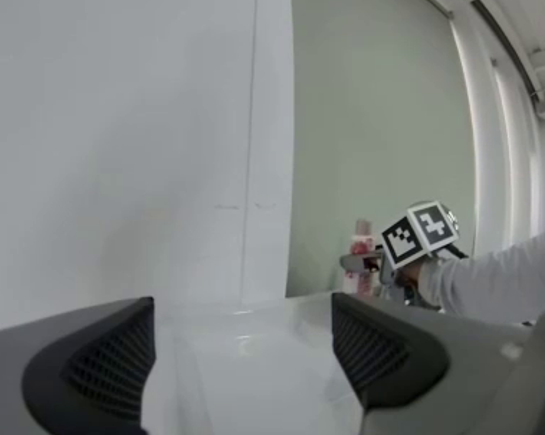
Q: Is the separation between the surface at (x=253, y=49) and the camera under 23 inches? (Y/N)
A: Y.
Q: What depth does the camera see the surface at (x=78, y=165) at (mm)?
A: About 280 millimetres.
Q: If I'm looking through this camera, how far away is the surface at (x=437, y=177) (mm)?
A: About 906 millimetres.
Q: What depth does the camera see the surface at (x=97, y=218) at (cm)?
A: About 30.1 centimetres.
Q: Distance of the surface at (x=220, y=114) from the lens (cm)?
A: About 36.6 centimetres.
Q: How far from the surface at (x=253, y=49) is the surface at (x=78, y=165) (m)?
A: About 0.418 metres.
